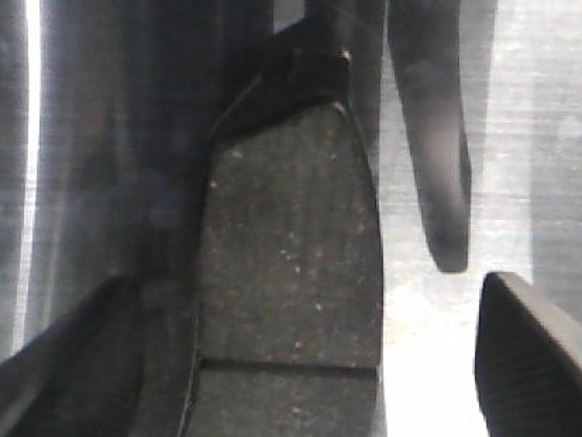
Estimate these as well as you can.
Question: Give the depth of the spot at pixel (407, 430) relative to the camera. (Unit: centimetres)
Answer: Around 15.6 cm.

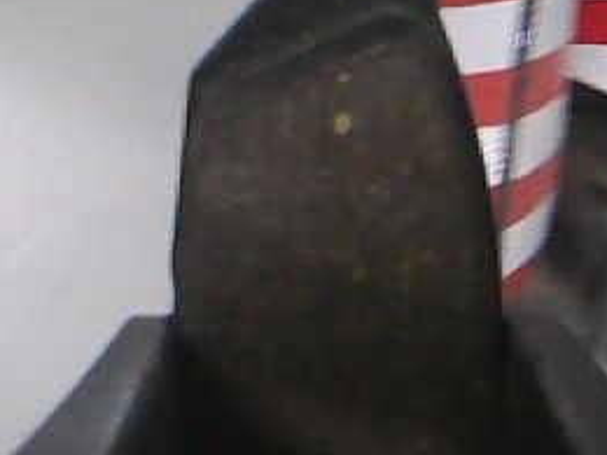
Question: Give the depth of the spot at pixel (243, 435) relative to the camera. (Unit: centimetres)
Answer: Around 12.3 cm.

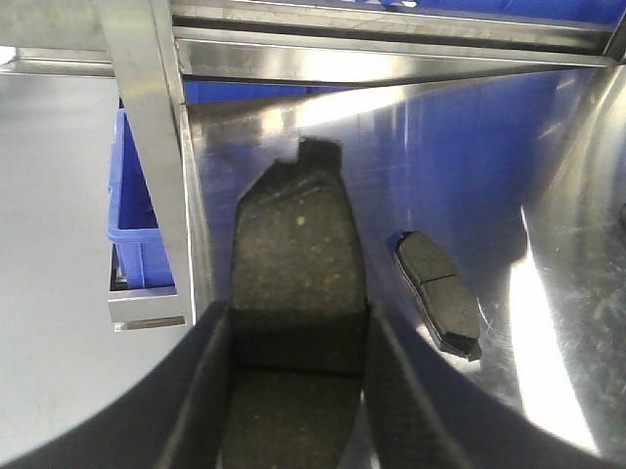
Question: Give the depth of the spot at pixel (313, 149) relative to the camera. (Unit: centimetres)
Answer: Around 12.0 cm.

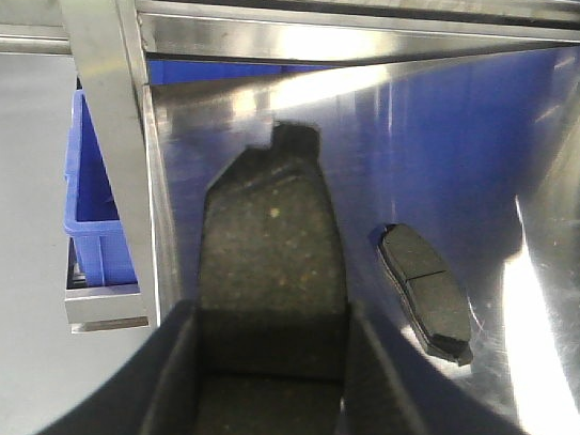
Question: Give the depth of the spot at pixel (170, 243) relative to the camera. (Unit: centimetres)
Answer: Around 39.1 cm.

